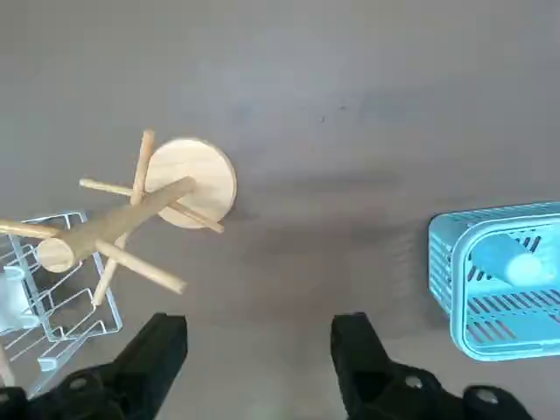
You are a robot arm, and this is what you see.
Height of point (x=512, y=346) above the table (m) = 0.139
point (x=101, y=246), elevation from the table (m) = 0.313
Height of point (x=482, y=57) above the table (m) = 0.000
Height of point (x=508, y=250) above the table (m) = 0.060
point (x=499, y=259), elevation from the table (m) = 0.061
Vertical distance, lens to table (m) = 0.555
